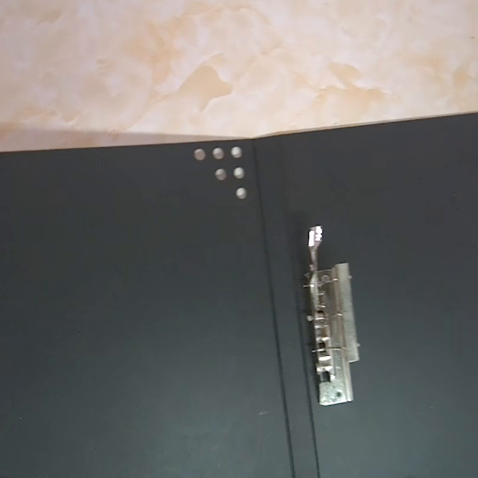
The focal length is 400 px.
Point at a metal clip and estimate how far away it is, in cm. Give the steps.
Pixel: (329, 282)
Endpoints: (320, 227), (341, 403)
Size in the image = √((341 - 320)² + (403 - 227)²) = 177 px
True size ≈ 13.3 cm
Distance = focal length · true size / size in the image = 400 · 13.3 / 177 = 30.1 cm
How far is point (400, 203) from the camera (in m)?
0.321
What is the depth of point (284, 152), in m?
0.311
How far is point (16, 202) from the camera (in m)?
0.262
